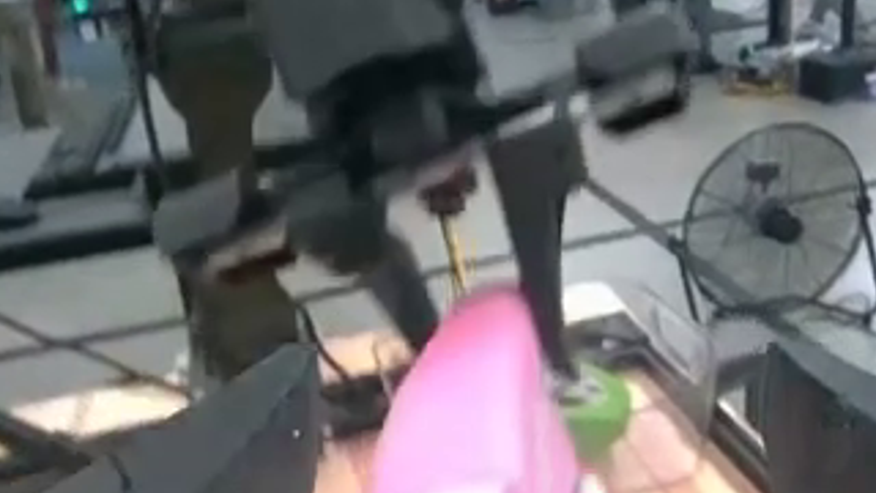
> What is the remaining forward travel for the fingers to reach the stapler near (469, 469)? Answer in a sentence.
The along-axis distance from the fingertips to the stapler near (469, 469) works out to 5.0 centimeters.
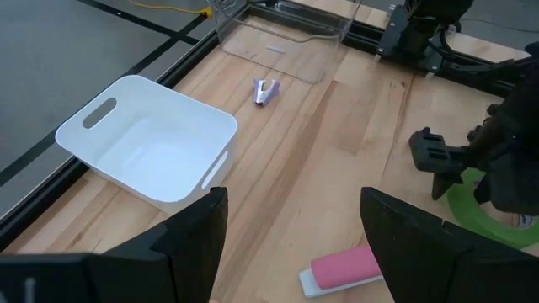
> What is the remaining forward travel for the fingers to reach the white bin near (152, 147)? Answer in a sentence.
The along-axis distance from the fingertips to the white bin near (152, 147) works out to 29.6 centimeters.
